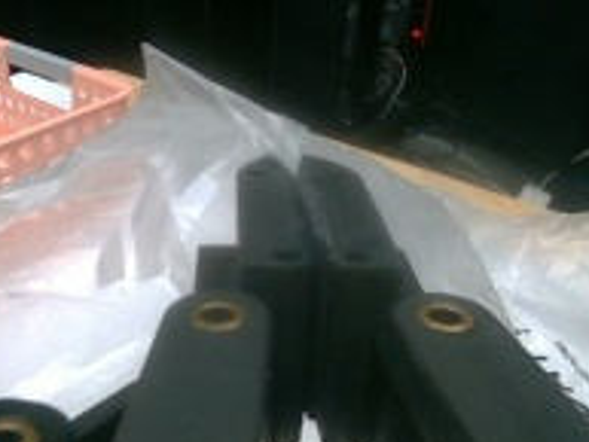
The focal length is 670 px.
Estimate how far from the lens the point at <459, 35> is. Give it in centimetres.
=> Approximately 196.5 cm.
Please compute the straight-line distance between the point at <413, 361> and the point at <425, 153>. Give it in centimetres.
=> Roughly 192.6 cm.
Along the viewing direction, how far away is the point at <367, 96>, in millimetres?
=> The depth is 2006 mm.
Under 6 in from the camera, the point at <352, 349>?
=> Yep.
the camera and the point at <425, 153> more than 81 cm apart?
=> Yep.
